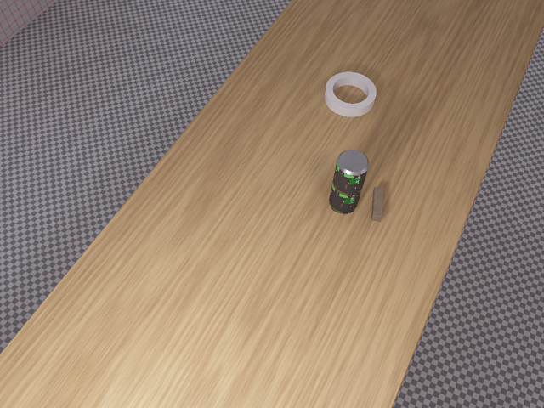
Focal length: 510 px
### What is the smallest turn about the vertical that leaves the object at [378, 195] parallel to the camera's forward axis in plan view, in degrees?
7°

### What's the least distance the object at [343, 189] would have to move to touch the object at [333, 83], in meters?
0.19 meters

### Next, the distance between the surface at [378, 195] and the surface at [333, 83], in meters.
0.28 meters

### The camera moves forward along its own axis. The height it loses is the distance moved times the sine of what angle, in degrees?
58°

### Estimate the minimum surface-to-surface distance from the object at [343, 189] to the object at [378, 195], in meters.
0.03 meters

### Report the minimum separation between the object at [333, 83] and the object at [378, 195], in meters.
0.19 meters

